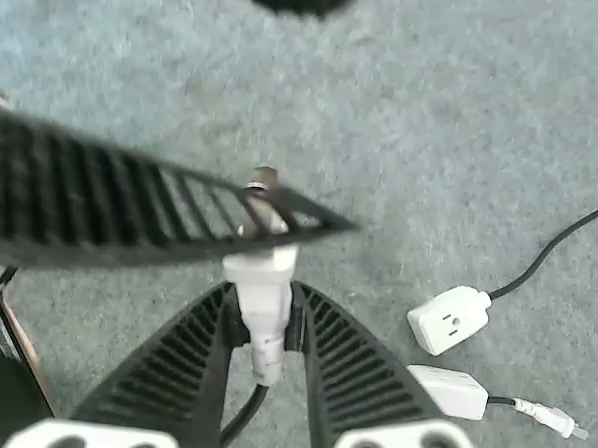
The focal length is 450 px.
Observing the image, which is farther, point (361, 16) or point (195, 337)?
point (361, 16)

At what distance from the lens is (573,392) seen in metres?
0.346

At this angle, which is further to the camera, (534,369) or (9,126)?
(534,369)

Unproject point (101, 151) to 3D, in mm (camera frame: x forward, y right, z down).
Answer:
(69, -30, -11)

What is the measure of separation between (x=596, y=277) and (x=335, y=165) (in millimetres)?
232

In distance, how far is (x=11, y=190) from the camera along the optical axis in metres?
0.062

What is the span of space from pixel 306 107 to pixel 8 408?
0.262 m

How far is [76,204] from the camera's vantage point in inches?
2.54

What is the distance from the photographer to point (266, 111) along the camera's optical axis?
0.315m

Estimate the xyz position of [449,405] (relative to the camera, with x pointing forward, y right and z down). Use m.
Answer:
(0.304, 0.101, 0.121)

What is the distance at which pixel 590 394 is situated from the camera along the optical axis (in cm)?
34.9

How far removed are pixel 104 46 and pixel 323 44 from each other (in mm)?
150

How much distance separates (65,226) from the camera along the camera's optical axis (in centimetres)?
6.3

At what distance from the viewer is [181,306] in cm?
29.0

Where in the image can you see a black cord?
(236, 421)

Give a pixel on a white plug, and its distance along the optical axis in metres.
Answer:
(261, 280), 0.111 metres

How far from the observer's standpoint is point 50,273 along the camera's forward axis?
274mm

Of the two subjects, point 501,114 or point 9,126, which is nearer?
point 9,126

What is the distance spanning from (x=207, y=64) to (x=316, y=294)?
0.773ft
